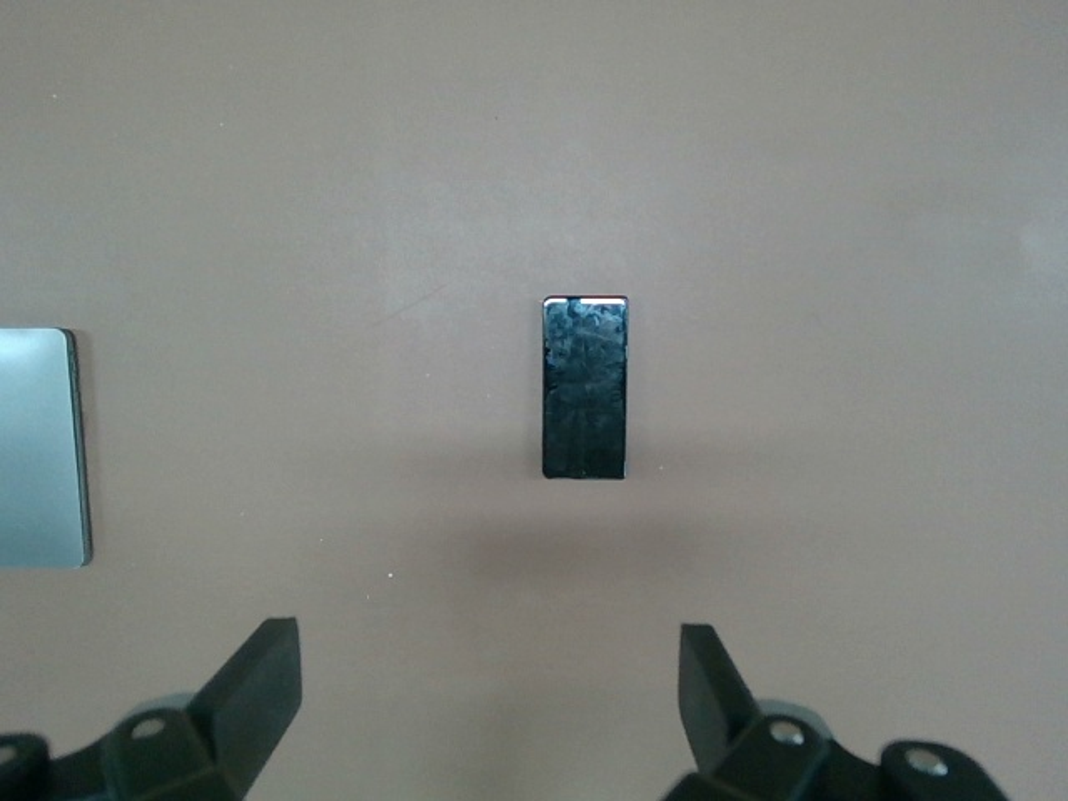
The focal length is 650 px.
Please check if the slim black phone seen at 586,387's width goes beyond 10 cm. No.
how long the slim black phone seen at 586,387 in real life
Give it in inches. Probably 6.1 in.
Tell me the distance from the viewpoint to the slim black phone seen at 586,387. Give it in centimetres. Somewhere near 55.1 cm.
